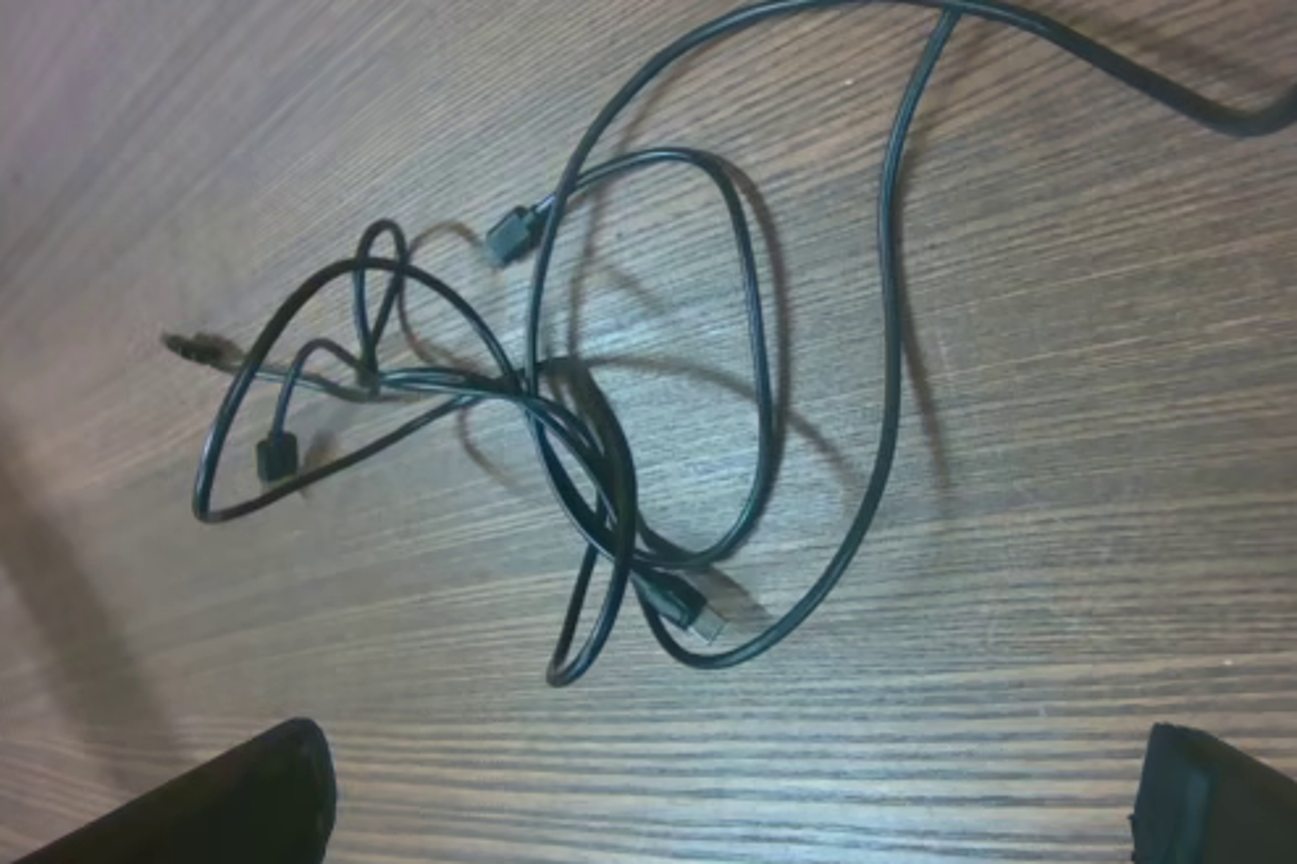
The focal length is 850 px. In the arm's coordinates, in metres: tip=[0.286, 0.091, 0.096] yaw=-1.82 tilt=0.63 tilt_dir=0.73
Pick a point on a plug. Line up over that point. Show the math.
Plug: pixel (665, 589)
Going straight down, the gripper lands at: (1002, 576)
Offset right in the picture ≈ -0.086 m
Offset up in the picture ≈ -0.014 m
Picture right, in the arm's axes = (cos(yaw), sin(yaw)) = (cos(-1.82), sin(-1.82)) = (-0.247, -0.969)
Picture up, in the arm's axes = (-sin(yaw), cos(yaw)) = (0.969, -0.247)
Move = offset right · picture right + offset up · picture up = -0.086 · (-0.247, -0.969) + (-0.014) · (0.969, -0.247) = (0.008, 0.087) m
Goal = tip + move = (0.286, 0.091) + (0.008, 0.087) = (0.294, 0.178) m
Distance to move = √(0.008² + 0.087²) = 0.087 m
Lined up before the move (within 0.02 m)? 0.087 ≥ 0.02, so no
